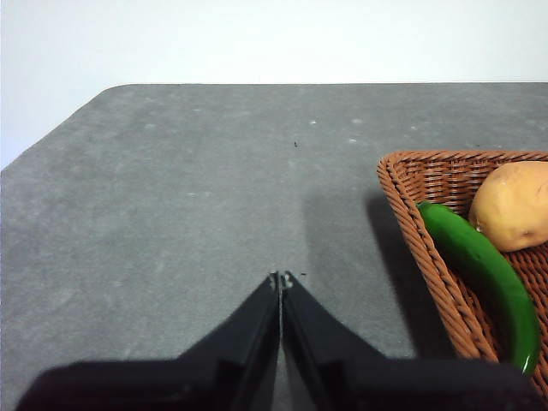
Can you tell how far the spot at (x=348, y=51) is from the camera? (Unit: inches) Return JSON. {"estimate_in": 27.7}
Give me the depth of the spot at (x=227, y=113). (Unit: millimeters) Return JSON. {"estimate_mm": 603}
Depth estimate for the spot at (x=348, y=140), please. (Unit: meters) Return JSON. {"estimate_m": 0.516}
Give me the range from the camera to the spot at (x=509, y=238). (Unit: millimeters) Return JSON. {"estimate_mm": 282}
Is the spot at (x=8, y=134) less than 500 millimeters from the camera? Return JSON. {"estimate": false}
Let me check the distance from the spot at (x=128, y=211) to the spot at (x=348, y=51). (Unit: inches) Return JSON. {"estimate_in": 20.1}
